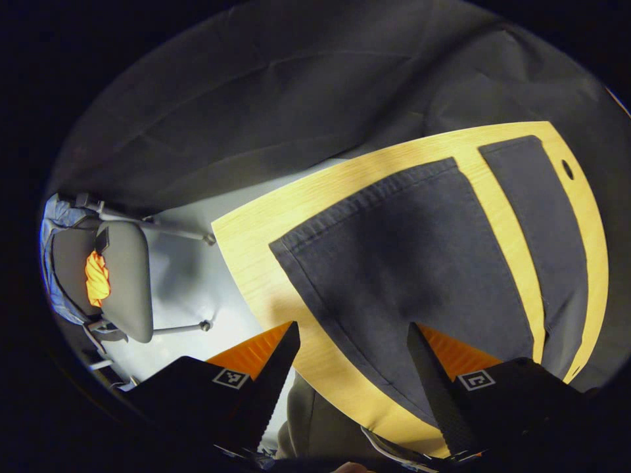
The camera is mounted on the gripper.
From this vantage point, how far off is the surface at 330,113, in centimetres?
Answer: Around 54cm.
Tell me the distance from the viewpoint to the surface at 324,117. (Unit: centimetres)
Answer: Around 56cm.
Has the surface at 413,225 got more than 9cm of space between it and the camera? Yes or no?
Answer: Yes.
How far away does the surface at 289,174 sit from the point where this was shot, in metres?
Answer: Around 0.92m.
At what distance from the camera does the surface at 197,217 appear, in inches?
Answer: Around 40in.
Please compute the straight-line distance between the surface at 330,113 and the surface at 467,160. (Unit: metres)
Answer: Around 0.51m.
